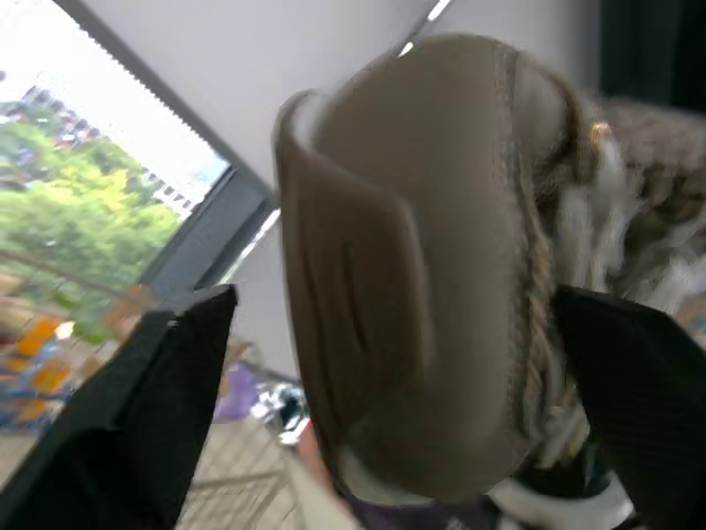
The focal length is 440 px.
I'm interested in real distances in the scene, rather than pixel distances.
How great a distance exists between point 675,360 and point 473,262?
34mm

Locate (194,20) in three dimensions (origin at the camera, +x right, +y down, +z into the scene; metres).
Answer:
(-0.300, -0.453, 0.801)

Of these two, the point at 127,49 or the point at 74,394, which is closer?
the point at 74,394

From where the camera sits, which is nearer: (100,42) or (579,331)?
(579,331)

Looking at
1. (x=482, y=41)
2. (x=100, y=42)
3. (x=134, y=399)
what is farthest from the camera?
(x=100, y=42)

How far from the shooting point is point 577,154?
0.328 feet

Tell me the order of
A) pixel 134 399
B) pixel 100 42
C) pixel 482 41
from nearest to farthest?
1. pixel 134 399
2. pixel 482 41
3. pixel 100 42

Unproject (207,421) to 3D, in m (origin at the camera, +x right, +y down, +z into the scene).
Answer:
(-0.028, 0.030, 0.082)

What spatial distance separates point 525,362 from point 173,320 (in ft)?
0.22

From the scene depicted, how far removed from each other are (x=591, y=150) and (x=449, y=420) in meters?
0.07

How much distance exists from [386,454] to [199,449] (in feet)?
0.11

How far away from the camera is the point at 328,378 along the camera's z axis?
0.09m

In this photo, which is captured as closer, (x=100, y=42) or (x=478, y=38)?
(x=478, y=38)

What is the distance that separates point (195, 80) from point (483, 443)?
91.7cm

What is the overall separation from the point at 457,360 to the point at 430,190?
31 millimetres

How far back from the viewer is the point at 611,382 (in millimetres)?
77

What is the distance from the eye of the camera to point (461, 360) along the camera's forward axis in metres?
0.08

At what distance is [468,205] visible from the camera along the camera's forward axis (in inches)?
3.10

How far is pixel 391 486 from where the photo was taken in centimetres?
8.6

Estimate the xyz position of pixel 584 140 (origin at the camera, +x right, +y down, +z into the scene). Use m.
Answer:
(0.052, -0.028, 0.099)

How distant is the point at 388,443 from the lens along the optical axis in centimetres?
8.2

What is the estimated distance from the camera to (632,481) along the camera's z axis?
0.07m

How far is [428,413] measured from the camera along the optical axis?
0.262 ft
